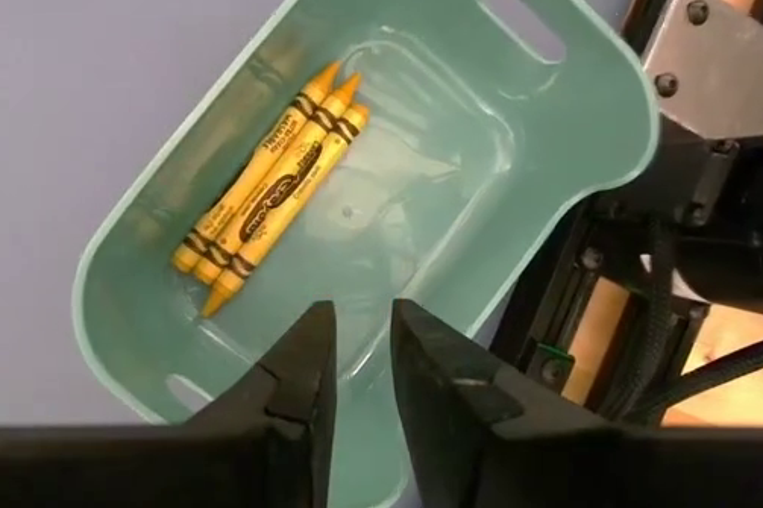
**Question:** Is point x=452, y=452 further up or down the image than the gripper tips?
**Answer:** down

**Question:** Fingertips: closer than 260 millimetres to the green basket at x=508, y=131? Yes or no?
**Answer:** yes

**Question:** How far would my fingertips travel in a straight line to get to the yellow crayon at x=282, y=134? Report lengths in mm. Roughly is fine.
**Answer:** 89 millimetres

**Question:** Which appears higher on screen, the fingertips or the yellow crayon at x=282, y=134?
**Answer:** the yellow crayon at x=282, y=134

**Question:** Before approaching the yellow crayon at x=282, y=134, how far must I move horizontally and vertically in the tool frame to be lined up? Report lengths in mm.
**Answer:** left by 26 millimetres, up by 28 millimetres

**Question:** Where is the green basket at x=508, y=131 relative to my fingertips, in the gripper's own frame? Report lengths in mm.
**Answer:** right by 58 millimetres, up by 28 millimetres, forward by 92 millimetres

